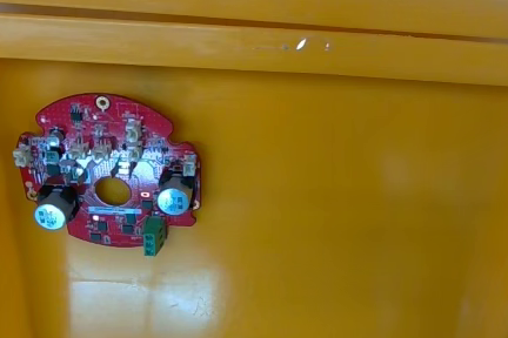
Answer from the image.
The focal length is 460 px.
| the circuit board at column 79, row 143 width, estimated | 9cm |
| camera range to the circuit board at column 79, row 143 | 22cm |
